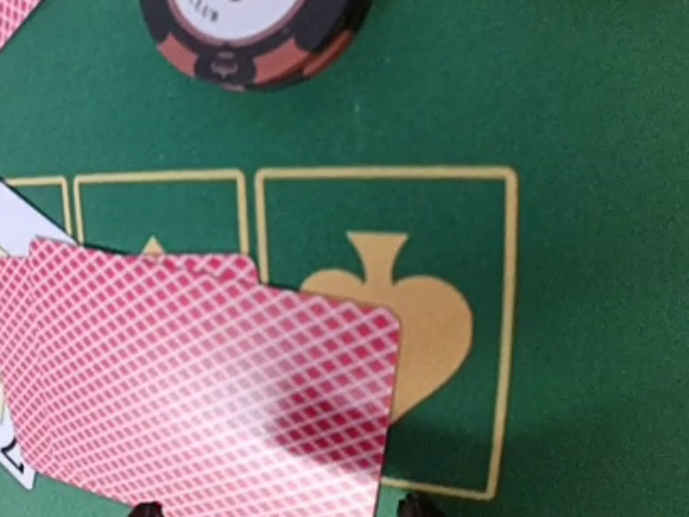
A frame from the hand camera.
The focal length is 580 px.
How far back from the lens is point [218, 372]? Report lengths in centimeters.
10.8 centimeters.
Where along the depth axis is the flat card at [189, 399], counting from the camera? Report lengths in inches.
4.4 inches.
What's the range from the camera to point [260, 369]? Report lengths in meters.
0.105 meters.
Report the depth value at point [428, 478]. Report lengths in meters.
0.097 meters.
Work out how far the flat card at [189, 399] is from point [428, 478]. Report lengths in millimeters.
50 millimeters.
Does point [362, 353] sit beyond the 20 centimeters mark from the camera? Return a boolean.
False
